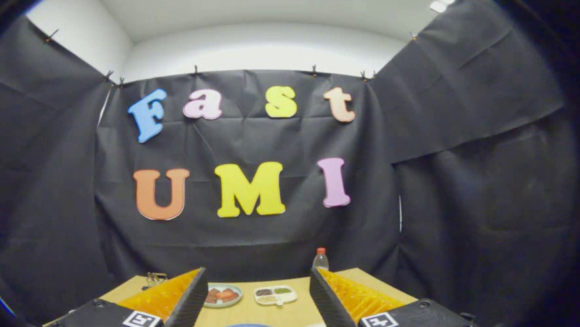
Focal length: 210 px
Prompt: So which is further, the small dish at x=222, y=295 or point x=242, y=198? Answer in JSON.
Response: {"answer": "point x=242, y=198"}

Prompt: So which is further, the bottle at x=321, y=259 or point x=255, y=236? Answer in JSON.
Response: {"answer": "point x=255, y=236"}

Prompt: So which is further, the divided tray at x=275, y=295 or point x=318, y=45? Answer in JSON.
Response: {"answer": "point x=318, y=45"}

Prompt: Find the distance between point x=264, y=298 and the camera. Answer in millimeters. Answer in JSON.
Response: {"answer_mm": 630}

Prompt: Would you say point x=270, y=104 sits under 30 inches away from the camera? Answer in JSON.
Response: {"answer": false}

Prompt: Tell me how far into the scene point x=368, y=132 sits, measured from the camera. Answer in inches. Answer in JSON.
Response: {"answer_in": 50.4}

